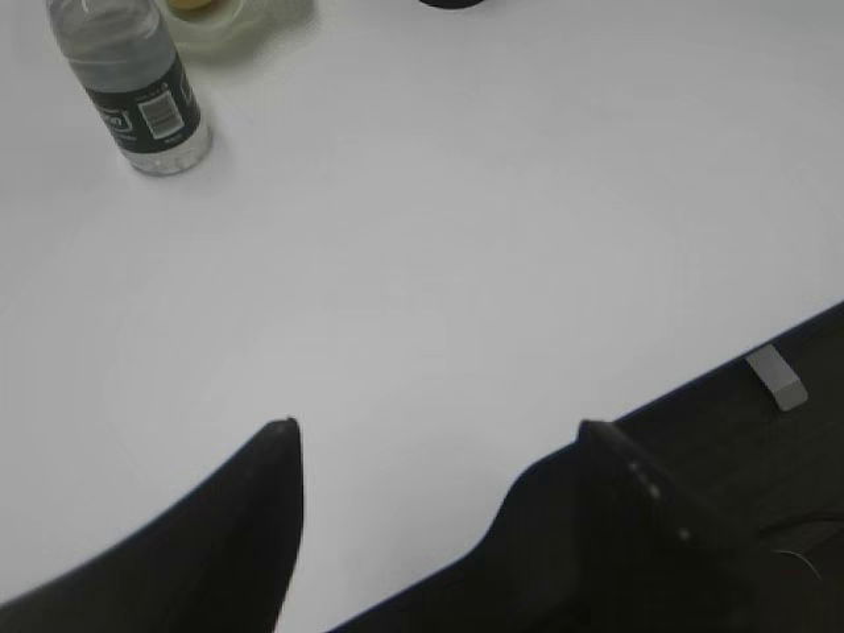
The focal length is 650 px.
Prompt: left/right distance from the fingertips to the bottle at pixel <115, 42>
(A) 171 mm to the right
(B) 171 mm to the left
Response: B

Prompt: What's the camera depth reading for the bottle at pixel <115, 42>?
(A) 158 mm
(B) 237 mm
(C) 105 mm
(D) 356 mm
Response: D

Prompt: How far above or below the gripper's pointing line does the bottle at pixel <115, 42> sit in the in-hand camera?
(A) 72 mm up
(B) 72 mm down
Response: A

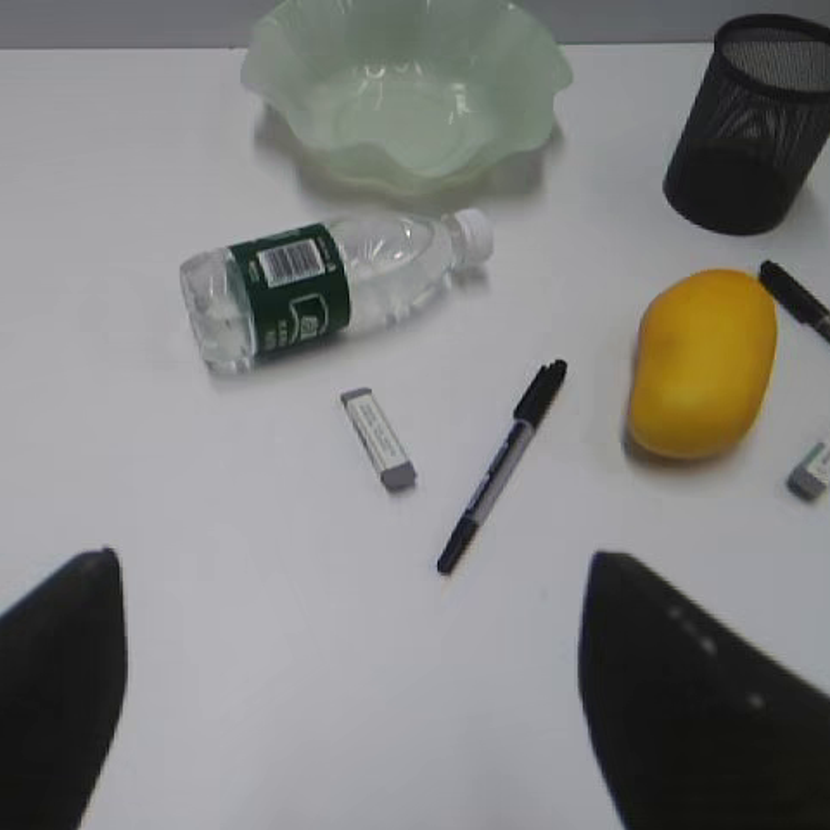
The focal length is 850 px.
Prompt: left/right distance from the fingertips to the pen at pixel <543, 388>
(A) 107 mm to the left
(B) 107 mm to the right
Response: B

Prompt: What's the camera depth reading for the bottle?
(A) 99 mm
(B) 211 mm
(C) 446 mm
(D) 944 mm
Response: C

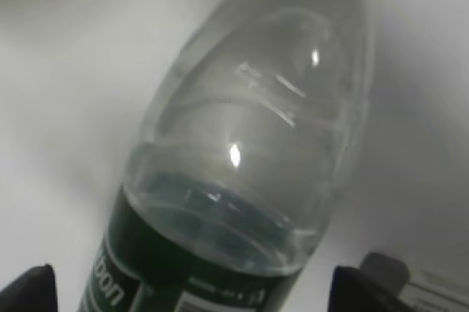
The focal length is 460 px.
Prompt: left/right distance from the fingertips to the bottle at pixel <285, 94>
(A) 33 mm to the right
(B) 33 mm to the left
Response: A

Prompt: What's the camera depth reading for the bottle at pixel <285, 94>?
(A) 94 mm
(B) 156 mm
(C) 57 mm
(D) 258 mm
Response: B

